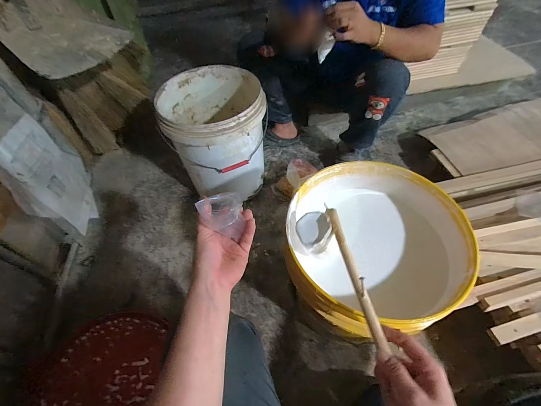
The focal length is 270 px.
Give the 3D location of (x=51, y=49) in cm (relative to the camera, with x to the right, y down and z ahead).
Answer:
(-61.9, -43.3, 76.0)

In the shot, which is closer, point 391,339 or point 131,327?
point 391,339

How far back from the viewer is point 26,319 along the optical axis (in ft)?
2.04

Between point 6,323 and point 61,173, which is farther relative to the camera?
point 61,173

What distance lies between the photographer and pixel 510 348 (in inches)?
22.50

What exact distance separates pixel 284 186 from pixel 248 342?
2.143 feet

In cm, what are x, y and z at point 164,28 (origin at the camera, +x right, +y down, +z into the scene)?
(-70.9, -116.4, 179.4)

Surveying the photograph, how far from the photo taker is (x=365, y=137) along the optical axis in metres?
0.88

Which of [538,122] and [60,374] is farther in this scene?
[538,122]

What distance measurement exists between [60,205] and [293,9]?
2.973ft

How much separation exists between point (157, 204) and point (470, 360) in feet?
3.39

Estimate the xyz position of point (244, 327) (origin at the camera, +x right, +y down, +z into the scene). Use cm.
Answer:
(-3.8, 18.5, 40.0)

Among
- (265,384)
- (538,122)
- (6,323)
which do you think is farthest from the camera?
(538,122)

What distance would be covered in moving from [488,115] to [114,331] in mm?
1455

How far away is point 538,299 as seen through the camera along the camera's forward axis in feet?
1.76

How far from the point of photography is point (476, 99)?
1.28 m

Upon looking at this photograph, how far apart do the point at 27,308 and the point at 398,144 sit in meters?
1.30

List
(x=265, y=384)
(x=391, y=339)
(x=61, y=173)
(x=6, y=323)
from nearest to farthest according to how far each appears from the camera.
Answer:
(x=391, y=339)
(x=265, y=384)
(x=6, y=323)
(x=61, y=173)

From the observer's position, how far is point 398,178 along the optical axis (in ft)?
1.85

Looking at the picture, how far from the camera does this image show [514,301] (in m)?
0.54

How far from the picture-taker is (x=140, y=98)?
1.10 metres

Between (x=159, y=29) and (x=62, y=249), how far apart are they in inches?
65.84

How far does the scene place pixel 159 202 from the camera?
3.316 ft
